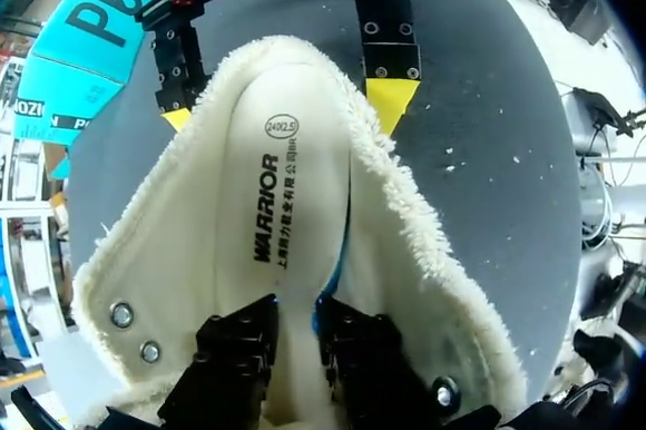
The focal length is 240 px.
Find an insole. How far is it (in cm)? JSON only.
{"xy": [281, 224], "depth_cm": 10.6}
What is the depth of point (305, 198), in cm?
10.2
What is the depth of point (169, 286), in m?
0.080
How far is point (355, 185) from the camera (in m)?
0.092
